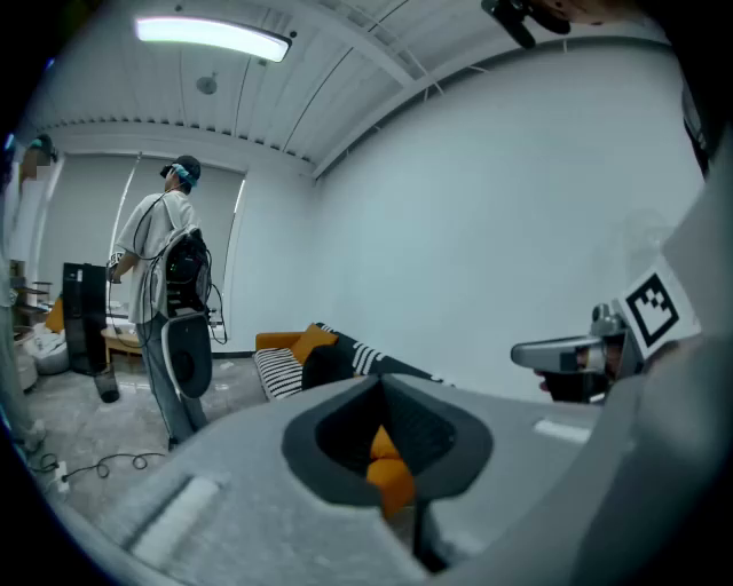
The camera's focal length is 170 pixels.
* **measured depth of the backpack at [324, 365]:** 0.79 metres
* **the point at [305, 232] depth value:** 2.20 metres
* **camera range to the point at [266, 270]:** 1.94 metres
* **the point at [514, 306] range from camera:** 0.59 metres
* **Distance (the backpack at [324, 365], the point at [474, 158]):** 1.37 metres
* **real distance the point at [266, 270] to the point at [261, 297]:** 0.33 metres
